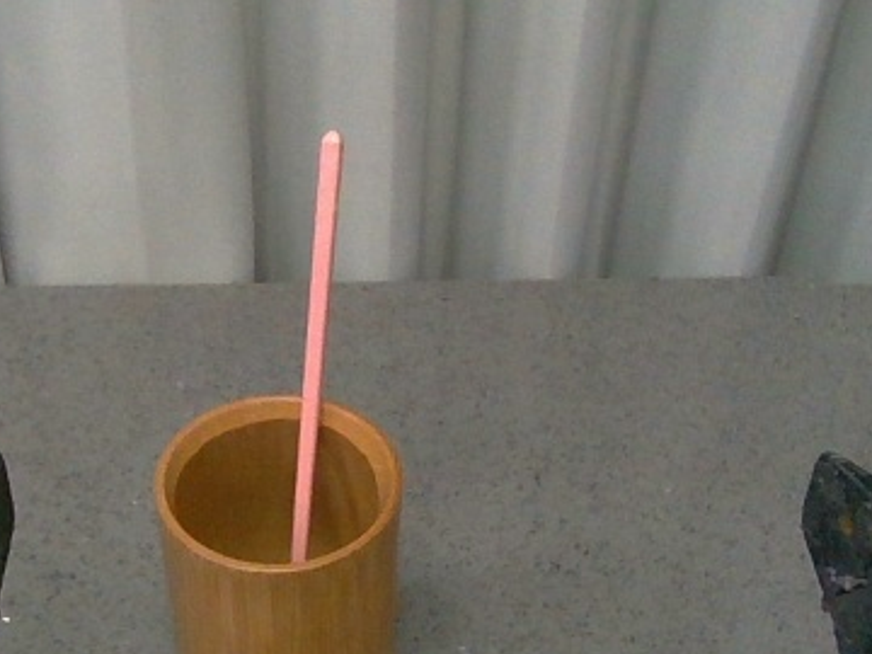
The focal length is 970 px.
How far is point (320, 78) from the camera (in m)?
0.608
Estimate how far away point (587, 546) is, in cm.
45.4
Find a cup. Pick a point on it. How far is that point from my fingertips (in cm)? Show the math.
Where the fingertips would meet: pixel (387, 478), depth: about 10.0 cm
Cup: pixel (287, 647), depth: about 29.8 cm
Ahead = object depth - fingertip depth = 29.8 - 10.0 = 19.8 cm
Right of the fingertips: about -1.5 cm
Down from the fingertips: about 9.7 cm
Total distance = sqrt(ahead^2 + right^2 + down^2) = sqrt(19.8^2 + (-1.5)^2 + 9.7^2) = 22.1 cm
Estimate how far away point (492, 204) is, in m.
0.671
